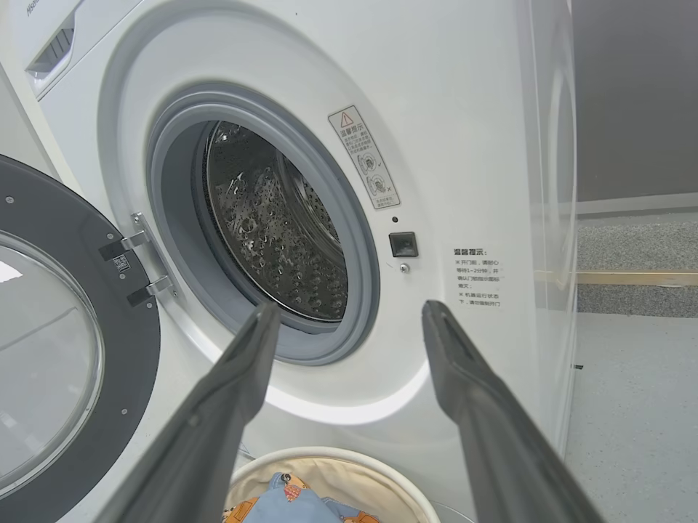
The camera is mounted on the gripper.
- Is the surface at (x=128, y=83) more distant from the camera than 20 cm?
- Yes.
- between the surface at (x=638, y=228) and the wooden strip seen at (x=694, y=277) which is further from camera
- The surface at (x=638, y=228), by depth.
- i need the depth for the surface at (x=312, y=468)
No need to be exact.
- 47 cm from the camera.
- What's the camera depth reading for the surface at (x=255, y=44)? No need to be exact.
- Depth: 29 cm.
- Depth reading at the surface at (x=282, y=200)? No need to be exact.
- Roughly 78 cm from the viewpoint.
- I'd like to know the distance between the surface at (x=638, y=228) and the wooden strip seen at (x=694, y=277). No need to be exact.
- 21 cm
